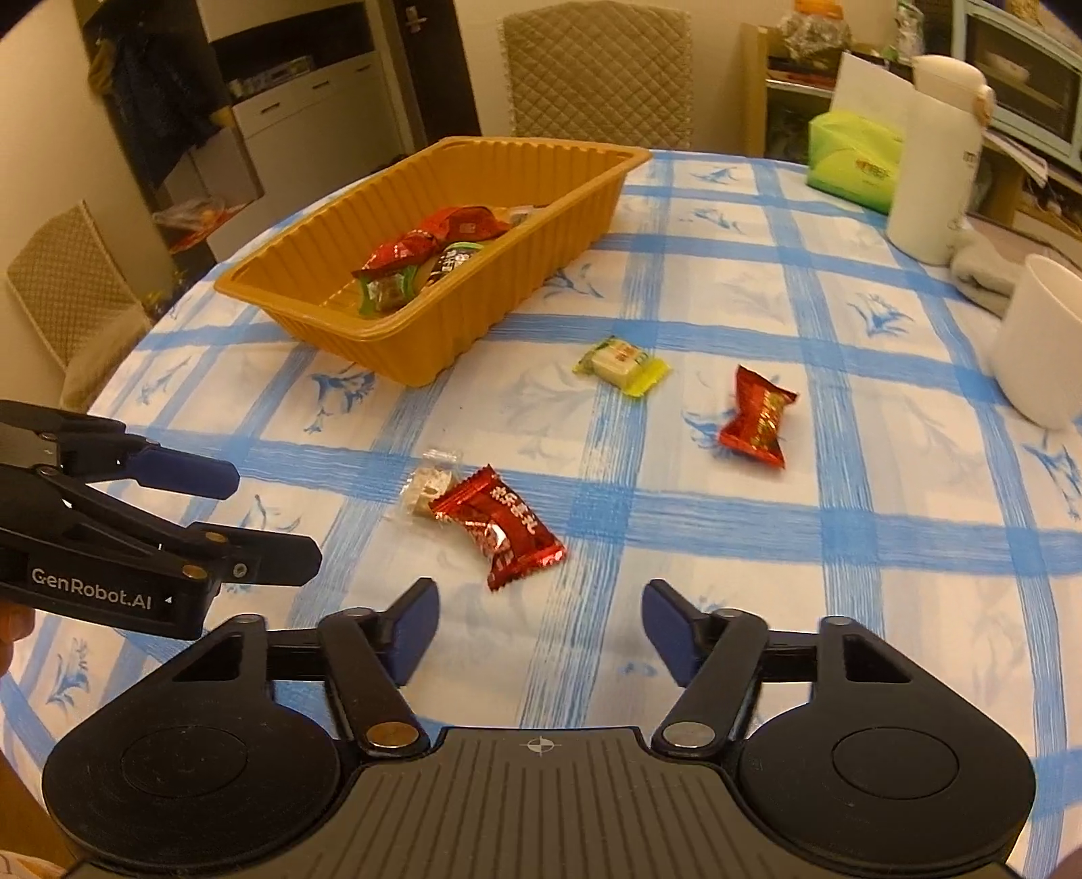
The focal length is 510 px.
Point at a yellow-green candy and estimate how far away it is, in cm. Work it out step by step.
Position in the image: (622, 359)
Edges: (589, 349), (656, 384)
Size in the image = √((656 − 589)² + (384 − 349)²) = 76 px
True size ≈ 4.0 cm
Distance = focal length × true size / size in the image = 510 × 4.0 / 76 = 26.8 cm
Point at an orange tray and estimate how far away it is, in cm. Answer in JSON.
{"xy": [432, 337], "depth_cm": 24.5}
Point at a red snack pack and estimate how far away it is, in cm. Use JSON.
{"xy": [500, 523], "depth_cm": 20.1}
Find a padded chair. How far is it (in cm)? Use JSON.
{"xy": [598, 74], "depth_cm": 86.8}
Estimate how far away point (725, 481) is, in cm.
21.4
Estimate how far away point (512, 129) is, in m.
1.003
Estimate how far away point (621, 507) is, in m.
0.214
